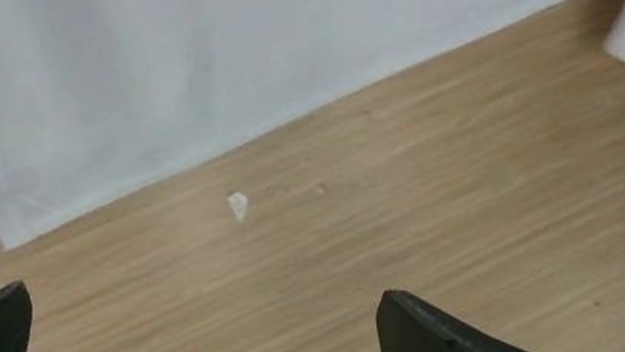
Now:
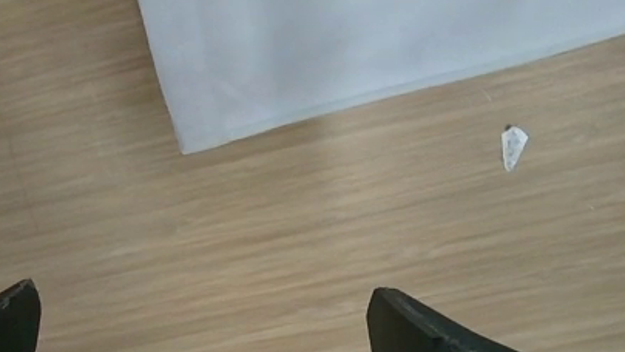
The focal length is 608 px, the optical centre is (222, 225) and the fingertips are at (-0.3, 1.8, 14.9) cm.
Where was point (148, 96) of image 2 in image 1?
out of view
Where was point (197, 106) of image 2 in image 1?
[9, 215]
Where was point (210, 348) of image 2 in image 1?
out of view
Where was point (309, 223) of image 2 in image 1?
[111, 284]
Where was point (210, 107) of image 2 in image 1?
[18, 214]
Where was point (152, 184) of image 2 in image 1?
out of view
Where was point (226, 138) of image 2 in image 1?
[34, 234]
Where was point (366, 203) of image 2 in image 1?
[149, 262]
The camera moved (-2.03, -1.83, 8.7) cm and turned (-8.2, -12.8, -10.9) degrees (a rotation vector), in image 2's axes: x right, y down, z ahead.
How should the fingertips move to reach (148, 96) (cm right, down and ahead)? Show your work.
Match in image 1: out of view, so can't triangulate
Depth by eye ~ 20.7 cm
Right of the camera = (x - centre x) * depth / focal length = (148 - 222) * 20.7 / 608 = -2.5 cm
Down from the camera = (y - centre y) * depth / focal length = (96 - 225) * 20.7 / 608 = -4.4 cm
Offset = (right, down, depth) - fingertips = (-2.5, -4.4, 20.7) - (-0.3, 1.8, 14.9) = (-2.2, -6.2, 5.8) cm
Is that point where the fingertips would close? no
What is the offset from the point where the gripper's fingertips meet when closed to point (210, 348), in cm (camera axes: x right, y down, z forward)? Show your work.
Match in image 1: out of view, so can't triangulate
Depth by eye ~ 25.3 cm
Right of the camera = (x - centre x) * depth / focal length = (210 - 222) * 25.3 / 608 = -0.5 cm
Down from the camera = (y - centre y) * depth / focal length = (348 - 225) * 25.3 / 608 = 5.1 cm
Offset = (right, down, depth) - fingertips = (-0.5, 5.1, 25.3) - (-0.3, 1.8, 14.9) = (-0.2, 3.3, 10.4) cm
Is that point where the fingertips would close? no
